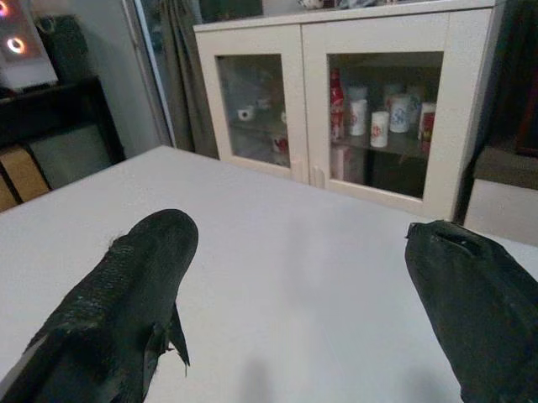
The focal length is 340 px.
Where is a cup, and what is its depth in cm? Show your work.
Pixel: (380, 117)
Edges: (378, 147), (380, 111)
Apparent span = √((380 - 378)² + (147 - 111)²) = 36 px
Actual span ≈ 8.4 cm
Depth = focal length × actual span / apparent span = 340 × 8.4 / 36 = 79.3 cm
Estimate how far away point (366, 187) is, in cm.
87.4
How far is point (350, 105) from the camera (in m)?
0.83
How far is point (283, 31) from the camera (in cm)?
78.7
